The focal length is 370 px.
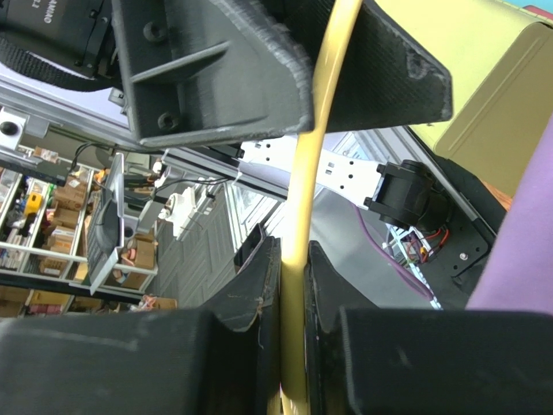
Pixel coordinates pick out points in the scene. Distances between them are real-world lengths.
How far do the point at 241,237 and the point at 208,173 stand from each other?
1.186 feet

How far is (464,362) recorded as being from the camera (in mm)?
31

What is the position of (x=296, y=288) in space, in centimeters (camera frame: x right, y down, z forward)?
(0.6, 2.4, 10.9)

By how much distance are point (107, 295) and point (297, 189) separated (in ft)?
15.719

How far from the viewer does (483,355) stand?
31 mm

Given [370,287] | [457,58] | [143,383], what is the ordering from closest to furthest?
1. [143,383]
2. [457,58]
3. [370,287]

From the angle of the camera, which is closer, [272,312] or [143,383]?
[143,383]

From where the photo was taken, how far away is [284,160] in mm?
514

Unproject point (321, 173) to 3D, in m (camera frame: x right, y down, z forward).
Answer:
(0.062, -0.046, 0.502)

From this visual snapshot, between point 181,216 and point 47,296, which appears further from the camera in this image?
point 47,296

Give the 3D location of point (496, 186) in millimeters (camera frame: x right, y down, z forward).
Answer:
(283, -27, 462)

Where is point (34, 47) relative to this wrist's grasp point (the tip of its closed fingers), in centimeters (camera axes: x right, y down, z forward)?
(-12.6, -9.6, 3.8)

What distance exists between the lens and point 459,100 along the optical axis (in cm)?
36.9

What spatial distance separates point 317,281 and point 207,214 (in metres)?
1.348

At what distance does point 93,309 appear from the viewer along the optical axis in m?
4.522

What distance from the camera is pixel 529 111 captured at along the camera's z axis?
383 mm

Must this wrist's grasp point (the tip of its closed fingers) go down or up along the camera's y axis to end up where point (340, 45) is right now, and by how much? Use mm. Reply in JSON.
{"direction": "up", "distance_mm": 64}

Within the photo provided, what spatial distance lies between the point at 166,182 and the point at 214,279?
8.161 ft

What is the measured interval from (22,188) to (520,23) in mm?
4953

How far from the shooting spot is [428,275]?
0.550 meters

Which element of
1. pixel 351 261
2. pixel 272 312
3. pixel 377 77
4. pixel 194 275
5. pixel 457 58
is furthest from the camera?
pixel 194 275

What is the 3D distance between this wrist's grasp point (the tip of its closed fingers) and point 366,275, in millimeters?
543

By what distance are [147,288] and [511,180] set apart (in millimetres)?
4636

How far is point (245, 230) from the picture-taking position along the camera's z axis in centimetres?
109.2

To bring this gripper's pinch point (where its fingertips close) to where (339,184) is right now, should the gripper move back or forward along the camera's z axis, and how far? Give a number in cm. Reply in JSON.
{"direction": "forward", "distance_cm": 34.8}

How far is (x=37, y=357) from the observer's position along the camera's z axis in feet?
0.110

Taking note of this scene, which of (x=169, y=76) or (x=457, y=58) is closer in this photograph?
(x=169, y=76)
